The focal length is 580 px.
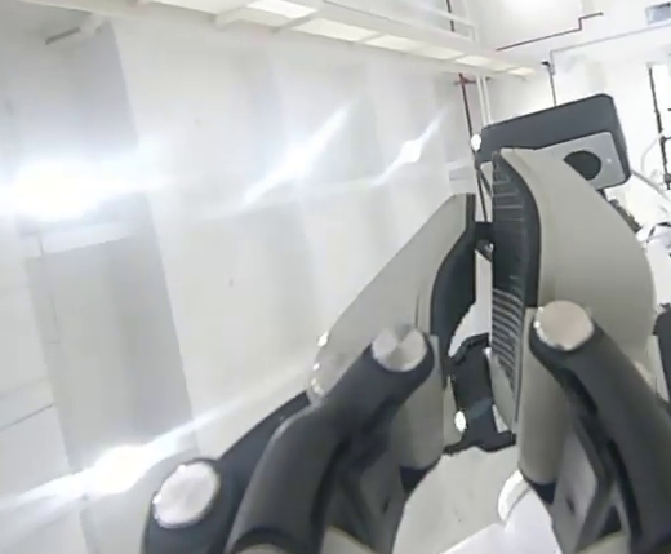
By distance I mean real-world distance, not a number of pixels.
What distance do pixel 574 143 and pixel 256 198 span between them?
5606mm

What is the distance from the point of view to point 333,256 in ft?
20.620

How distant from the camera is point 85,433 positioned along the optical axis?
17.010ft

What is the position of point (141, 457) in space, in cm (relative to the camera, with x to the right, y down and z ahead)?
(-141.4, 135.4, 539.8)

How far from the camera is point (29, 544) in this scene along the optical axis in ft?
16.495

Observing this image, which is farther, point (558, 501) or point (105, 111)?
point (105, 111)

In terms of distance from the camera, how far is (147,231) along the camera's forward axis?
517.5 centimetres

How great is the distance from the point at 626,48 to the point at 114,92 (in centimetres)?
521.1

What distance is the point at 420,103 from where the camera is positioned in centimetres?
699.9

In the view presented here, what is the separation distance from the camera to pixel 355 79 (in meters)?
6.445

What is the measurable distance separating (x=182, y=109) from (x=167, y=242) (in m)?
1.160

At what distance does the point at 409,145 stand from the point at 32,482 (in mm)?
4606

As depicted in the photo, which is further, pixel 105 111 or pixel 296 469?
pixel 105 111

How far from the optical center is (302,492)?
0.077 meters

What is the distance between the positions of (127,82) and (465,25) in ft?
13.480

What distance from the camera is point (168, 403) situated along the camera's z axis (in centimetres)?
538.8

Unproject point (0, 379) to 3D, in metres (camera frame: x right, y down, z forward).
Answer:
(-2.180, 0.614, 4.852)

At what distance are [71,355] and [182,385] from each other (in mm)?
818

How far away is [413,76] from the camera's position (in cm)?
698.3

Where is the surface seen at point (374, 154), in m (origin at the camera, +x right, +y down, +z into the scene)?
(0.509, -1.452, 6.594)
